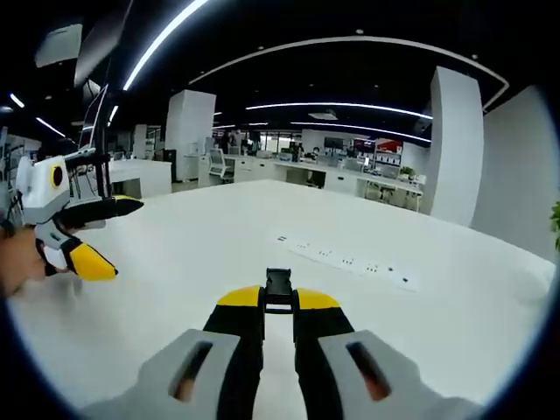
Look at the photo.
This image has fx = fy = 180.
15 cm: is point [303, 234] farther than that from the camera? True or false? True.
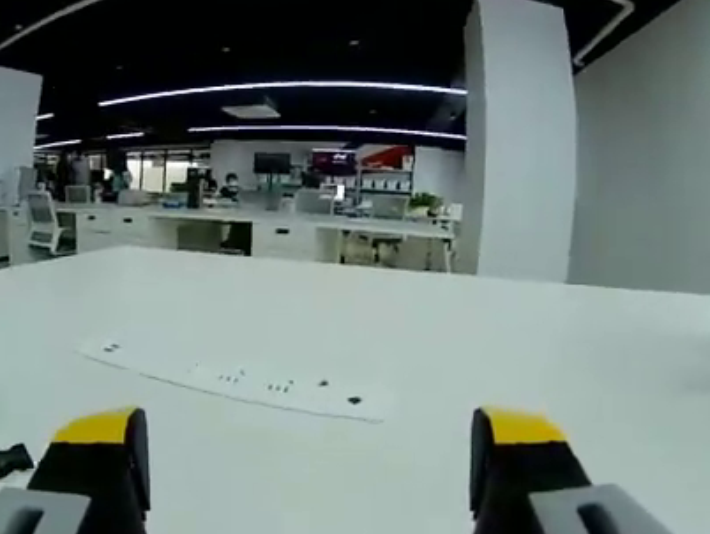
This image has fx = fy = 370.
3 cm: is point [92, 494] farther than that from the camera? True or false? True.
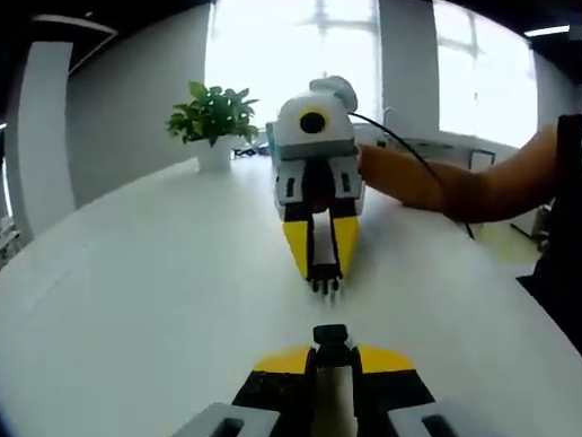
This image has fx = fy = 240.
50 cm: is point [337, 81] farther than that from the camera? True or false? False.
